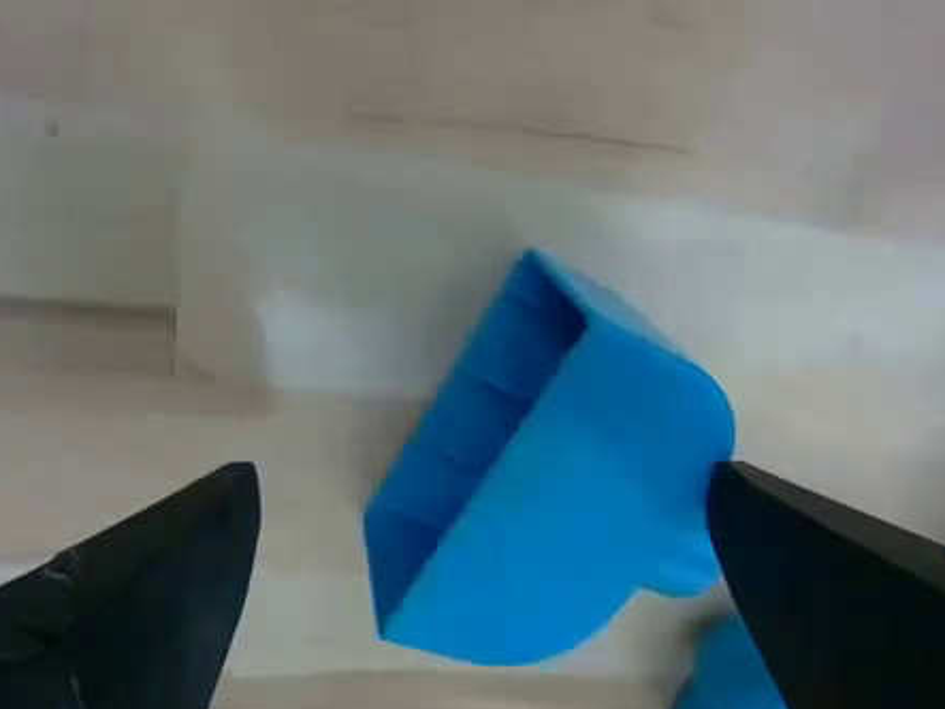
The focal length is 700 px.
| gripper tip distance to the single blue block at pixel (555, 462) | 1.1 centimetres |
